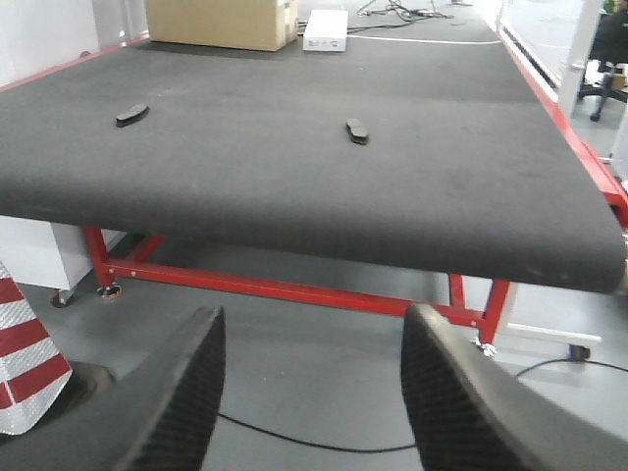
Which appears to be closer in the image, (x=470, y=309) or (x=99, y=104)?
(x=99, y=104)

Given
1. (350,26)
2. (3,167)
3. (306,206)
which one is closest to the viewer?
(306,206)

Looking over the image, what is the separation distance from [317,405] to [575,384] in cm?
68.0

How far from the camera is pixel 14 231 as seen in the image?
1.552 m

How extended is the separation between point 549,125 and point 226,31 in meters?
1.032

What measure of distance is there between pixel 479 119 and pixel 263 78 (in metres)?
0.569

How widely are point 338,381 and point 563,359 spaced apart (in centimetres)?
62.5

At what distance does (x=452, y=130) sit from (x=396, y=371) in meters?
0.812

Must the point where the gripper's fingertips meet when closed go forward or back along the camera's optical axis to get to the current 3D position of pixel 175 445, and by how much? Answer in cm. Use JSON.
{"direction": "back", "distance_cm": 4.0}

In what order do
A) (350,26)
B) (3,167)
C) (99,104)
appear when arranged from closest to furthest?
(3,167) → (99,104) → (350,26)

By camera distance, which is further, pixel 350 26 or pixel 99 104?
pixel 350 26

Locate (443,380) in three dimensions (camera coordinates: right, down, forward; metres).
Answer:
(0.024, 0.030, 0.092)

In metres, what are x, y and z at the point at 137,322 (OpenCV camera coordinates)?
(-0.598, 0.348, 1.658)

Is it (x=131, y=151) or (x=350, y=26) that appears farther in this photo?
(x=350, y=26)

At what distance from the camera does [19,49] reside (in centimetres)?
127.6

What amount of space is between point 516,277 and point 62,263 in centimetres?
143.0

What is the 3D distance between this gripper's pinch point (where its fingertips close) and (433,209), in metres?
0.620

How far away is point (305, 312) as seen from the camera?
5.549ft

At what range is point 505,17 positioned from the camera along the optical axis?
207.8cm

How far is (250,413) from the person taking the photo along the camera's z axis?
1334mm

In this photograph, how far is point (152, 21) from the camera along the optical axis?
5.280ft

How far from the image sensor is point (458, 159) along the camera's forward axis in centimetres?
85.4

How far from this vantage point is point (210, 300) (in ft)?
5.756

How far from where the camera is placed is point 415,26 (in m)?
2.056

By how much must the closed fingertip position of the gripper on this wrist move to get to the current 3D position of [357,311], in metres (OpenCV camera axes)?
(0.154, 0.292, 1.581)

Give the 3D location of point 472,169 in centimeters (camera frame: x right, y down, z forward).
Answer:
(26.7, -8.6, 82.1)

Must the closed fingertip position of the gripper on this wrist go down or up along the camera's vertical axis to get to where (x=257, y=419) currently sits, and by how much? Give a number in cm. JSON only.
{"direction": "down", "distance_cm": 51.0}
